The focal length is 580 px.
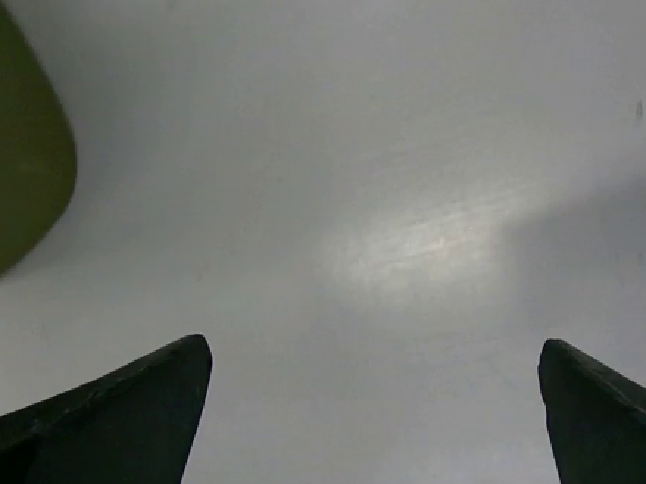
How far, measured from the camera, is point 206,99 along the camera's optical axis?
1.189ft

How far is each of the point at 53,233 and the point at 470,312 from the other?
1.023ft

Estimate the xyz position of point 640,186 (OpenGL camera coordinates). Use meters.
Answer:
(0.143, 0.026, -0.246)

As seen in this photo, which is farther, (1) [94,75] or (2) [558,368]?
(1) [94,75]

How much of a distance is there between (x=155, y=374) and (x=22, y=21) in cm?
39.7

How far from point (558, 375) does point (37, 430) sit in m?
0.102

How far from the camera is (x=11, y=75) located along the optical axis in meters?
0.399

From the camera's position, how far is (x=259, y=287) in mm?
358

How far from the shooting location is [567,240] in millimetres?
265

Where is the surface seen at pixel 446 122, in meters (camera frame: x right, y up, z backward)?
(0.062, 0.060, -0.289)

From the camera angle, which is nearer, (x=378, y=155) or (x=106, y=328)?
(x=378, y=155)

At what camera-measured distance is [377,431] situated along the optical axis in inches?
12.90

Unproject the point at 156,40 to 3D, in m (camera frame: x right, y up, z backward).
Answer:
(-0.101, 0.123, -0.377)

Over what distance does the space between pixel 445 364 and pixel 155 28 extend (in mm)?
268

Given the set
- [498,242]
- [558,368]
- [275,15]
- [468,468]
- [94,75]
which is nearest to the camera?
[558,368]

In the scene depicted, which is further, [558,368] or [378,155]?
[378,155]

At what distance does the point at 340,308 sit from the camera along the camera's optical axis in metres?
0.331

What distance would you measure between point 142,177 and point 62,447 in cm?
32.3

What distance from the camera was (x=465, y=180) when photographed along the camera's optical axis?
11.30 inches

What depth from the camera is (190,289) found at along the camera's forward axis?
386mm

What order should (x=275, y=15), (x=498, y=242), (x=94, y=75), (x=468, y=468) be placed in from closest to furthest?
(x=498, y=242) < (x=468, y=468) < (x=275, y=15) < (x=94, y=75)

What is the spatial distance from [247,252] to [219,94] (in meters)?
0.095

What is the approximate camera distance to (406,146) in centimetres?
30.1
